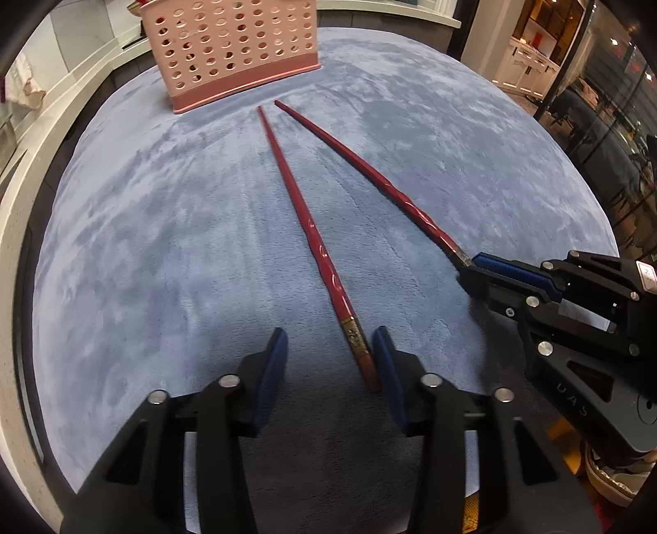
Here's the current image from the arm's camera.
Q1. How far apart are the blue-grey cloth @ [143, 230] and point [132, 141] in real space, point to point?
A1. 14.9 centimeters

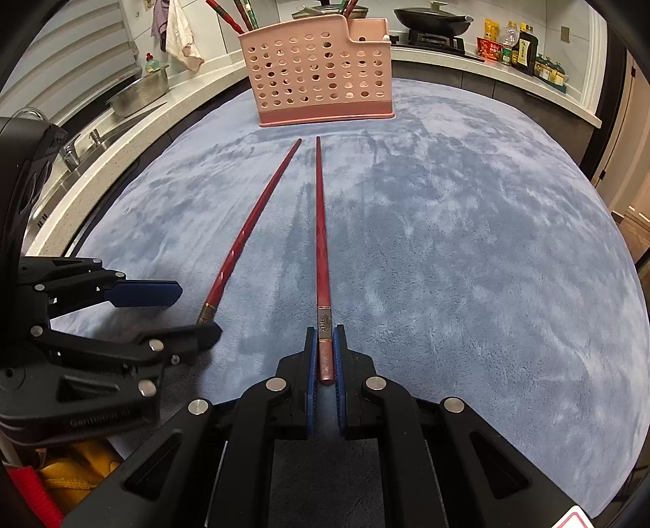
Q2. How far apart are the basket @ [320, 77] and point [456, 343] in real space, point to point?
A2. 31.0 centimeters

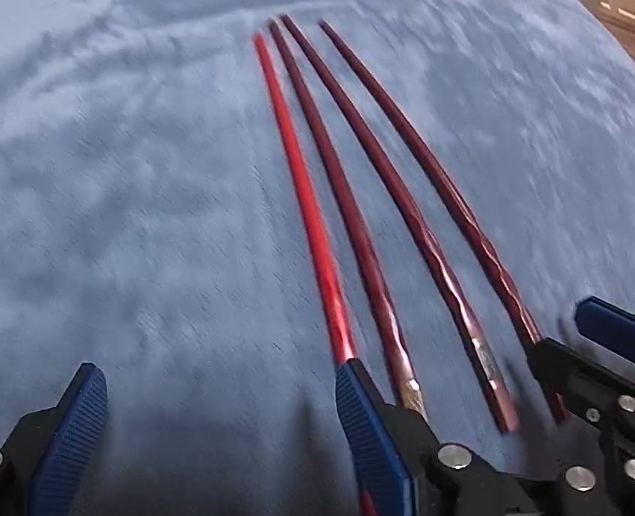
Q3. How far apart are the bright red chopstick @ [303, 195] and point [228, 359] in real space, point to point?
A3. 7.3 centimeters

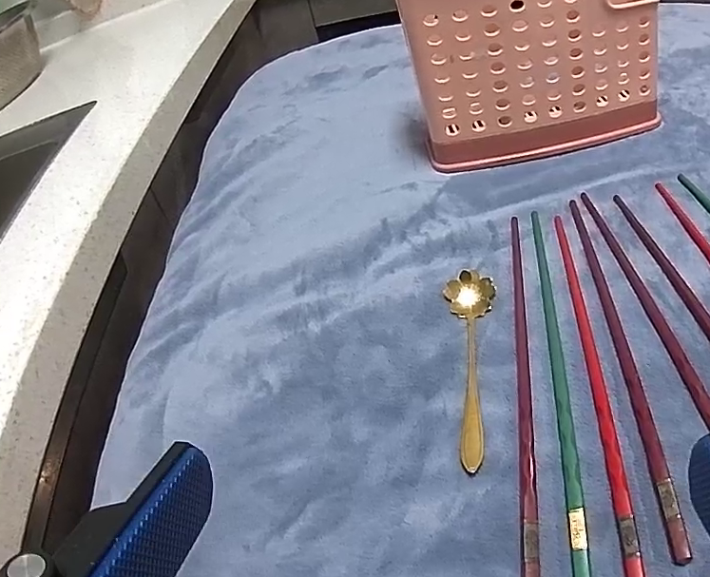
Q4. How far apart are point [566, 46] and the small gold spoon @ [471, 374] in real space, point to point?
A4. 23.5 centimeters

